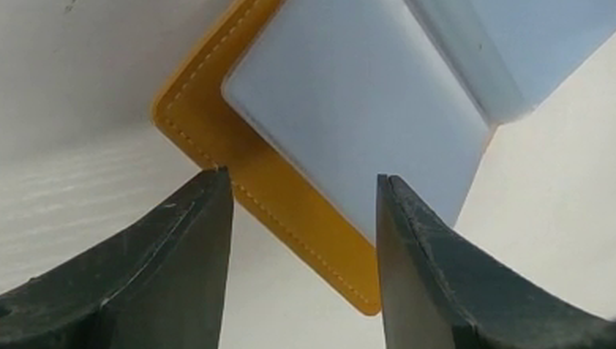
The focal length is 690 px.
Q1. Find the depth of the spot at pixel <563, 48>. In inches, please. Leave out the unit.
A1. 8.5

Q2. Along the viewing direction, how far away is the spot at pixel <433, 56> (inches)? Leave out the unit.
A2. 7.8

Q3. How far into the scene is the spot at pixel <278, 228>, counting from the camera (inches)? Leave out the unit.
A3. 7.5

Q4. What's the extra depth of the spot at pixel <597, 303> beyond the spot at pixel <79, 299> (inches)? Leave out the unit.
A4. 9.5

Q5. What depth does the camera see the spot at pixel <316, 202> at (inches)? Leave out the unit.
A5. 7.6

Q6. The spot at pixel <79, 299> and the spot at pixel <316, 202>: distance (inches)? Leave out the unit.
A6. 4.5

